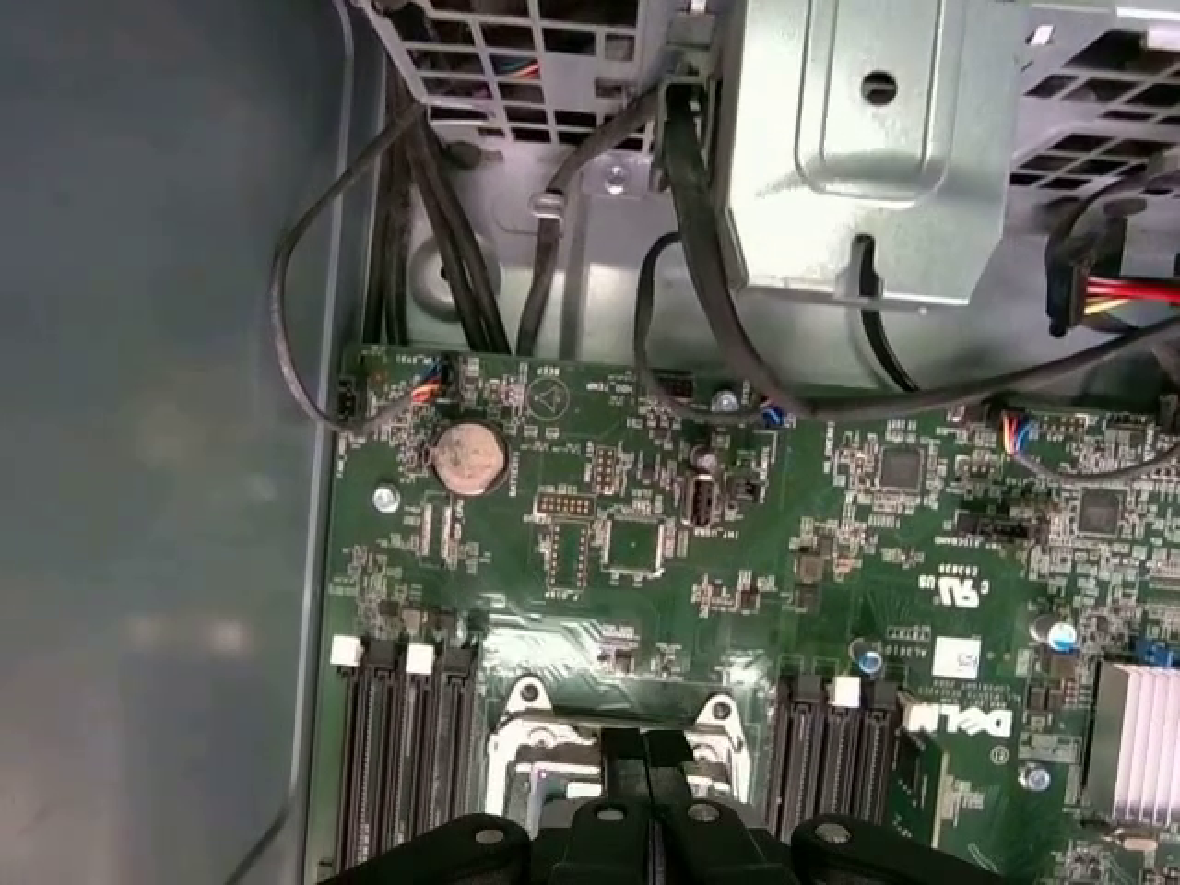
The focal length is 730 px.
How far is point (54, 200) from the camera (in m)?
0.101
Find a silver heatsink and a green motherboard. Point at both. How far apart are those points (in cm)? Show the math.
Silver heatsink: pixel (1132, 775), depth ≈ 20.0 cm
Green motherboard: pixel (609, 548), depth ≈ 21.0 cm
Offset in the image plane ≈ 15.8 cm
Depth offset = 21.0 - 20.0 = 1.0 cm
Distance = √(offset in the image plane² + depth offset²) = √(15.8² + 1.0²) = 15.8 cm
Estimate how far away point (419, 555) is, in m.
0.212
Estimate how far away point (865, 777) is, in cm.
20.7
